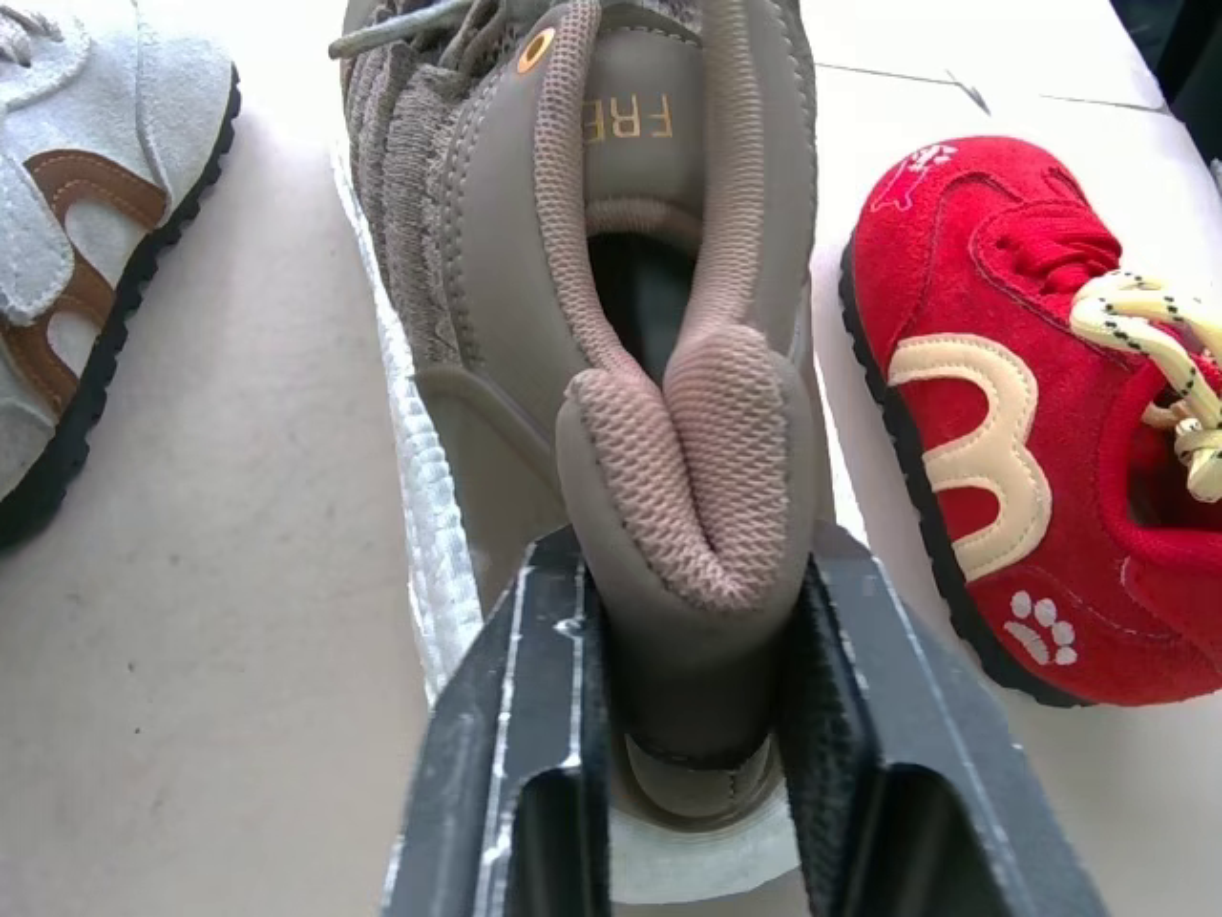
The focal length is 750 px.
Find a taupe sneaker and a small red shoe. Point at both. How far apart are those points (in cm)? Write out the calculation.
Taupe sneaker: pixel (583, 176), depth ≈ 8.7 cm
Small red shoe: pixel (1051, 415), depth ≈ 16.0 cm
Offset in the image plane ≈ 10.2 cm
Depth offset = 16.0 − 8.7 = 7.3 cm
Distance = √(offset in the image plane² + depth offset²) = √(10.2² + 7.3²) = 12.5 cm
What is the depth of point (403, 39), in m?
0.11
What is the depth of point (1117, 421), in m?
0.15
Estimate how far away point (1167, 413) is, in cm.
14.7
